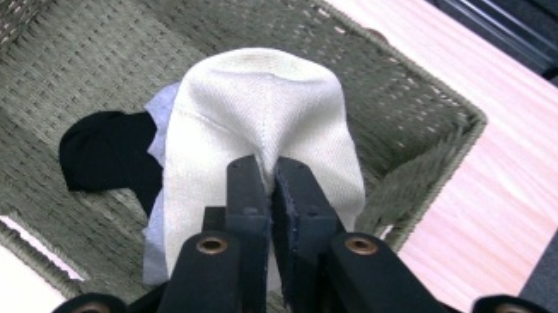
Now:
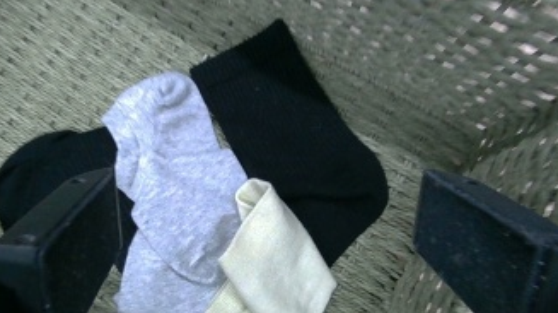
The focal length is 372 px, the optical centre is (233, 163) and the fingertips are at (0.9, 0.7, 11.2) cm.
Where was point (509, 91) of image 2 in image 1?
[414, 124]
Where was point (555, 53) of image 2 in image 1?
[433, 107]
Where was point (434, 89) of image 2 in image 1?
[373, 117]
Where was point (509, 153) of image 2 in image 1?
[410, 163]
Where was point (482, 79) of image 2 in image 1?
[399, 115]
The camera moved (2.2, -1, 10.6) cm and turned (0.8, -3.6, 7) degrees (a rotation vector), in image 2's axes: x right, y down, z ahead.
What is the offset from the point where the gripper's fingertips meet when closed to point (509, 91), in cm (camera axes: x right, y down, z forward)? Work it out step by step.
Match in image 1: (414, 124)
Lens distortion: small
Corrected for the turn = (414, 124) rotated by (-0.8, 3.6, -7) degrees = (437, 104)
Shift in x = 437 - 509 = -72 px
Pixels from centre = 437 - 233 = 204 px
Depth = (focal length · move right - pixels from centre · move ahead) / shift = (372 · 2.2 - 204 · 10.6) / (-72) = (818.4 - 2162.4) / (-72) = -1344 / (-72) = 18.7 cm
Right of the camera ≈ 14.1 cm
Down from the camera ≈ -3.7 cm
From the fingertips = (right, down, depth) - fingertips = (14.1, -3.7, 18.7) - (0.9, 0.7, 11.2) = (13.2, -4.4, 7.5) cm
Between the fingers? no
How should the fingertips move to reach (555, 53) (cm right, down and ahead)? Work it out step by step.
Match in image 1: (433, 107)
Lens distortion: small
Corrected for the turn = (433, 107) rotated by (-0.8, 3.6, -7) degrees = (455, 84)
Shift in x = 455 - 555 = -100 px
Pixels from centre = 455 - 233 = 222 px
Depth = (focal length · move right - pixels from centre · move ahead) / shift = (372 · 2.2 - 222 · 10.6) / (-100) = (818.4 - 2353.2) / (-100) = -1534.8 / (-100) = 15.3 cm
Right of the camera ≈ 13.4 cm
Down from the camera ≈ -4.6 cm
From the fingertips = (right, down, depth) - fingertips = (13.4, -4.6, 15.3) - (0.9, 0.7, 11.2) = (12.5, -5.3, 4.1) cm
Between the fingers? no
